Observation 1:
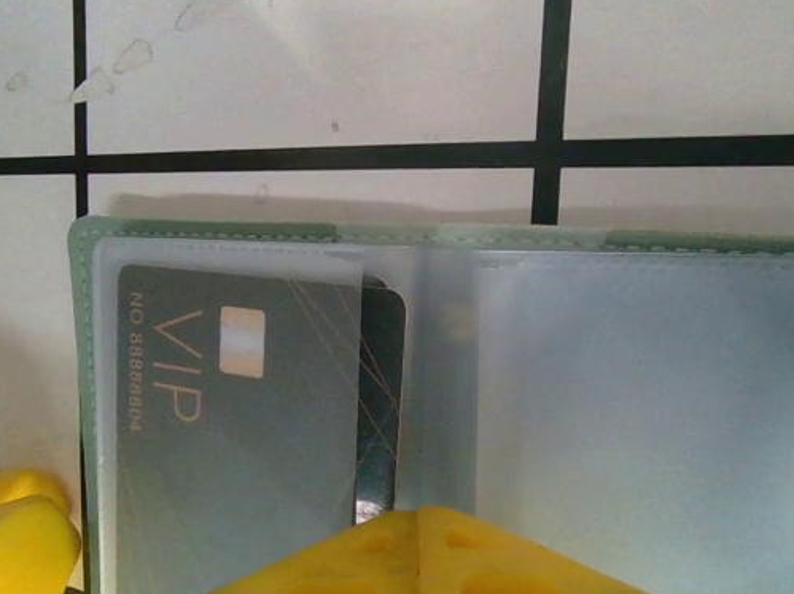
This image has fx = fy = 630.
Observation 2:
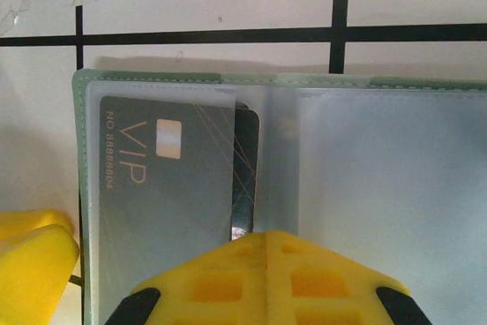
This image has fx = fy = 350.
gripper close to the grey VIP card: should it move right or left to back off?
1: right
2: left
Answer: 1
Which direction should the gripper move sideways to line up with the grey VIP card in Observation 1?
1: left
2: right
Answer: 1
